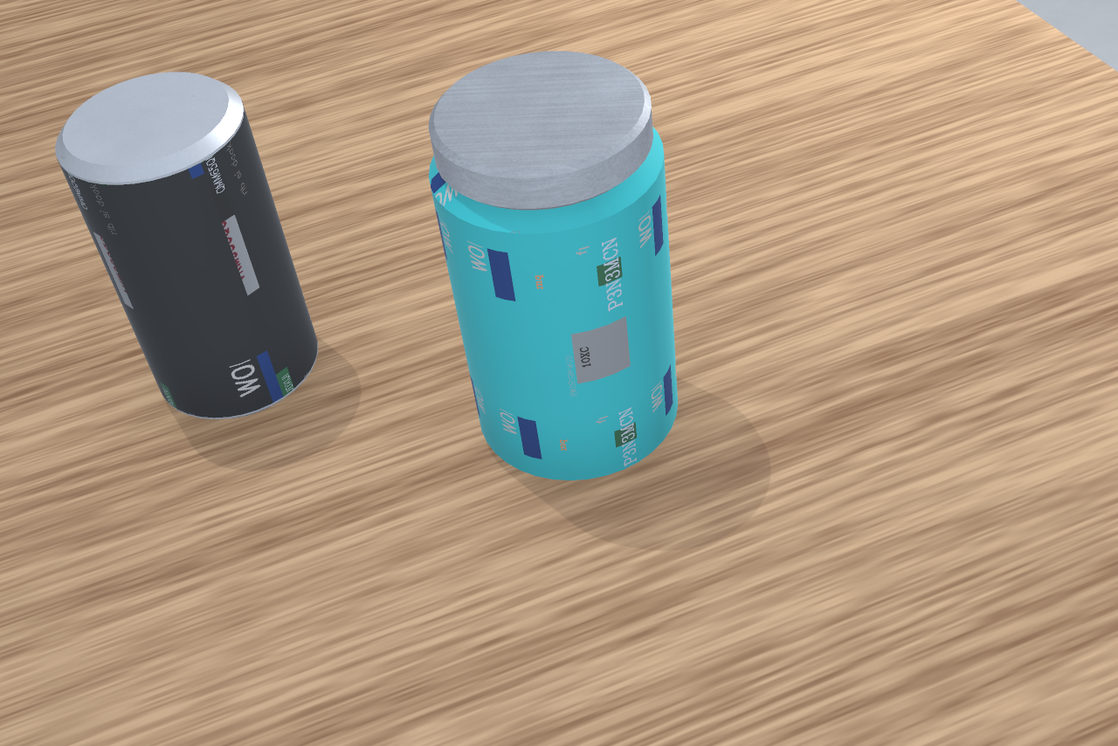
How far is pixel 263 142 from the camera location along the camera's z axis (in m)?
0.66

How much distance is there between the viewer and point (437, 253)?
1.900ft

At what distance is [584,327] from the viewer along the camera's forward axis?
1.368ft

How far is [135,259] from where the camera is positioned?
0.46 meters

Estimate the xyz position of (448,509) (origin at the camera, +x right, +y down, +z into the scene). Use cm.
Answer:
(-4.0, 4.9, 47.1)

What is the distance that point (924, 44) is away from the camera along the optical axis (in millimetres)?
661

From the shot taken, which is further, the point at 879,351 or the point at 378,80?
the point at 378,80

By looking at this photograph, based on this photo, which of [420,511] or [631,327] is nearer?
[631,327]

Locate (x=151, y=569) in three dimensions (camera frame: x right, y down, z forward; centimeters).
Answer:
(-14.5, 7.0, 46.5)

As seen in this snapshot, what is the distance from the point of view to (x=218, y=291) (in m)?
0.47

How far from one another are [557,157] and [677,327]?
0.16 metres

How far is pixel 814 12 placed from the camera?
0.69 metres

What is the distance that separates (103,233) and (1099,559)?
354 millimetres

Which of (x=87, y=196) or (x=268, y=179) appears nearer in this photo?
(x=87, y=196)

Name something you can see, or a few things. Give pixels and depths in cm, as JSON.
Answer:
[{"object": "can", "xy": [191, 241], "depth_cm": 45.3}]

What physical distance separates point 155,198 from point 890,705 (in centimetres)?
28.8

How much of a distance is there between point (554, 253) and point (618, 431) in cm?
8.5

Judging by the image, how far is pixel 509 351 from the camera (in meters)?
0.43
